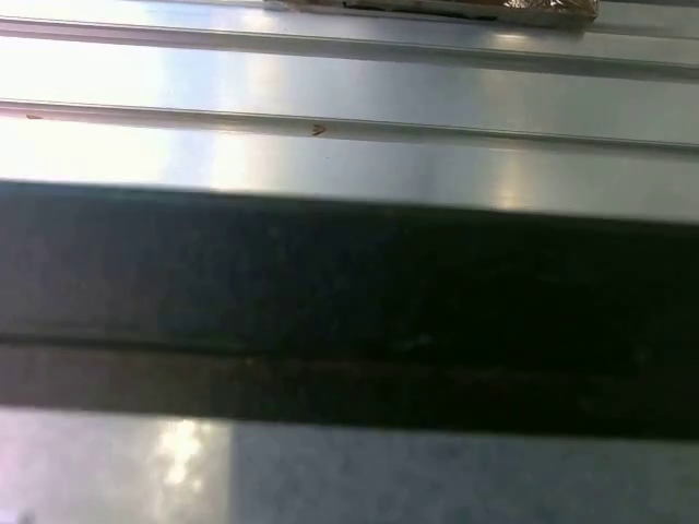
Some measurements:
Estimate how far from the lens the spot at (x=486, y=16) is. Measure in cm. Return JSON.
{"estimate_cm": 20.5}
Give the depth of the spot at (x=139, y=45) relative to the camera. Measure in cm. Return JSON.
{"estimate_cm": 20.3}
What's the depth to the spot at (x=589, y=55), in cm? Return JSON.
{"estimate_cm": 20.7}
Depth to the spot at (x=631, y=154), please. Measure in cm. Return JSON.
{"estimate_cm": 20.4}
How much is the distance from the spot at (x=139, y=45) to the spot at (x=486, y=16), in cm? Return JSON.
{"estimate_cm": 16.6}
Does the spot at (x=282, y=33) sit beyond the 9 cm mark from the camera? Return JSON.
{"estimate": true}
